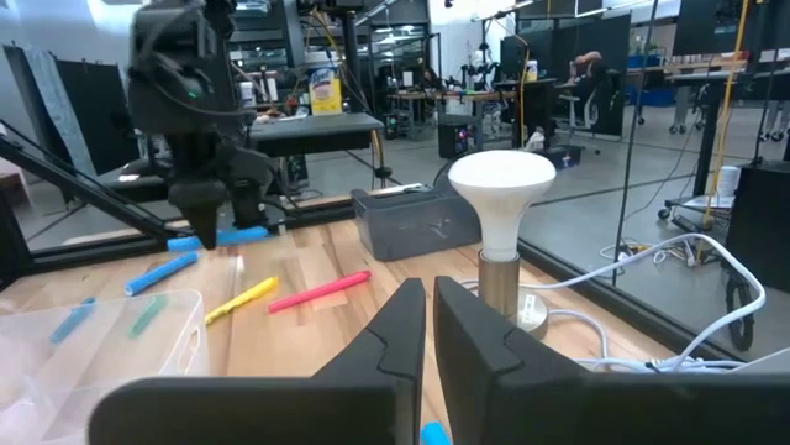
Input: Which direction, left or right, in the camera's frame, would you tell someone to slide the lamp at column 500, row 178 so it sits level with the gripper side to side? Answer in JSON.
Output: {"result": "left"}
Input: Relative to the lamp, is a leftward gripper move in the camera view a move toward or away from it? Answer in JSON.
Output: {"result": "away from"}
